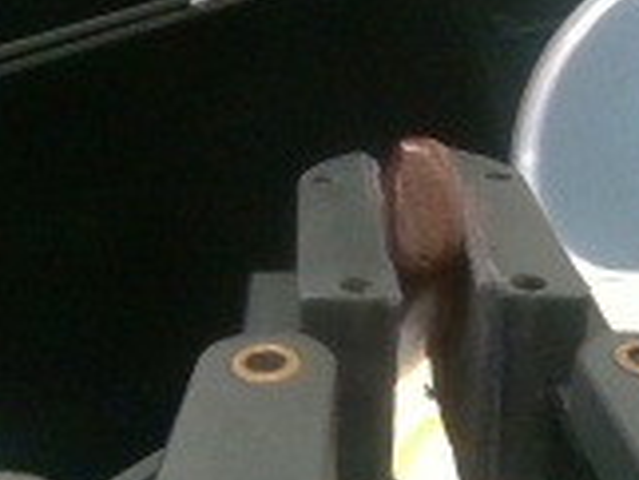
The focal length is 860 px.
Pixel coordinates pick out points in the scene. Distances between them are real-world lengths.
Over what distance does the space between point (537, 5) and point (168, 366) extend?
919 millimetres

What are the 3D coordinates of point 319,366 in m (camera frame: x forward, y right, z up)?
(0.073, 0.000, -0.010)

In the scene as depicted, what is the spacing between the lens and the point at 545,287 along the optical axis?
0.080 m

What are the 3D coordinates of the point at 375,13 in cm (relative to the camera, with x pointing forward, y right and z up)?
(149.2, 9.8, 39.9)

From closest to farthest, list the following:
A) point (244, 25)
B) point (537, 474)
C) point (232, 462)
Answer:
point (232, 462) → point (537, 474) → point (244, 25)

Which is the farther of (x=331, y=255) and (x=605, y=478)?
(x=331, y=255)

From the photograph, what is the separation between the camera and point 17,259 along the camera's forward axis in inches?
47.77

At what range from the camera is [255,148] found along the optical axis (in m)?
1.389

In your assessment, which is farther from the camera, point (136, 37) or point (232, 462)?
point (136, 37)

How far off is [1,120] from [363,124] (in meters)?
0.601

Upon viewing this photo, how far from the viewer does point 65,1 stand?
1216 millimetres

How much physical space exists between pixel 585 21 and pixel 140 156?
1.016 m

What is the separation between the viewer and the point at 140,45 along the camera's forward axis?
1.276 meters

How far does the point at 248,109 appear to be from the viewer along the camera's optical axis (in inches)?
54.15

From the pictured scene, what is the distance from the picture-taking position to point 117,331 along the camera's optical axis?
1296 millimetres

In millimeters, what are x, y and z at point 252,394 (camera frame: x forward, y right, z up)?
(69, -5, -12)

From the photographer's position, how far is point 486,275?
0.268 feet

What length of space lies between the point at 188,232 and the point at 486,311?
4.194 ft

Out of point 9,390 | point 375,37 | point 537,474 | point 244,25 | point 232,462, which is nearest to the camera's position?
point 232,462

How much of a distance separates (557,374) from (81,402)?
1272 millimetres

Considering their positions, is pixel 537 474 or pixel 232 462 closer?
pixel 232 462

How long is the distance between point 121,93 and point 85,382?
42.8 cm

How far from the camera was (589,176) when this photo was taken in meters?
0.353
